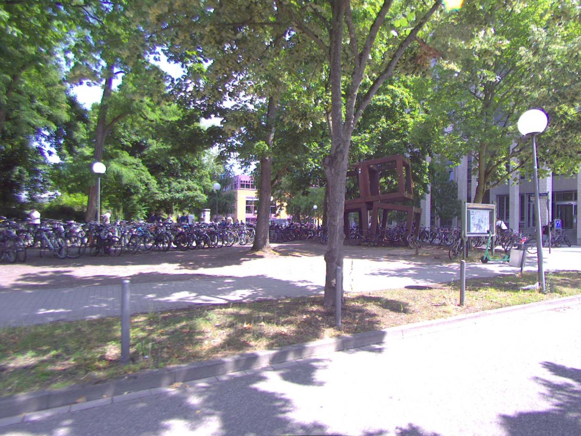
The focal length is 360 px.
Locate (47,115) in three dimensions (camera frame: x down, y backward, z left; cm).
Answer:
(-638, -2434, 1572)

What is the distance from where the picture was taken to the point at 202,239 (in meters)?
16.4

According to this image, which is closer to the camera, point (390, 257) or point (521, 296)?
point (521, 296)

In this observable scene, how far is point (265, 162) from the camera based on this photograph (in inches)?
510

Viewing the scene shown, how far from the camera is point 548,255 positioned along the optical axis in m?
14.5

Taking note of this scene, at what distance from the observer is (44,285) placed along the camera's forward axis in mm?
7253

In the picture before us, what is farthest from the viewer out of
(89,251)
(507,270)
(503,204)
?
(503,204)

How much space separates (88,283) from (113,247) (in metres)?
6.51

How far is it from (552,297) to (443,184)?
32342 mm

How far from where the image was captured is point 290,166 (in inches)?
562

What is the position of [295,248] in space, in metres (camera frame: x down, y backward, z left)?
(1.26, -15.58, -0.21)

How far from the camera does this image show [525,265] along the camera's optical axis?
11.2 meters

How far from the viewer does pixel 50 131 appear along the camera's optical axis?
23524mm

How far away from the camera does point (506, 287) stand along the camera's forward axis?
7382 millimetres

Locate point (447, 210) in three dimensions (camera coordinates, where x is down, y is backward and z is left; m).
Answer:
(-0.72, -35.55, -16.11)

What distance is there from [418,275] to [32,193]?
100 feet

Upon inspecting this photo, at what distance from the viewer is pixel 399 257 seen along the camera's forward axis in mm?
12860

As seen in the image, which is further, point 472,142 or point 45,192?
point 45,192

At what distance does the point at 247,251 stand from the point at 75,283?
19.7ft

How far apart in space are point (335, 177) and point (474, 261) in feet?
28.4

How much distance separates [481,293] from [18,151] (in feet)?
112

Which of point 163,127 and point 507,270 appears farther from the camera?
point 163,127

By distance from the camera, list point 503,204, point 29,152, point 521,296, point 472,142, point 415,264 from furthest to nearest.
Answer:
point 503,204, point 29,152, point 472,142, point 415,264, point 521,296
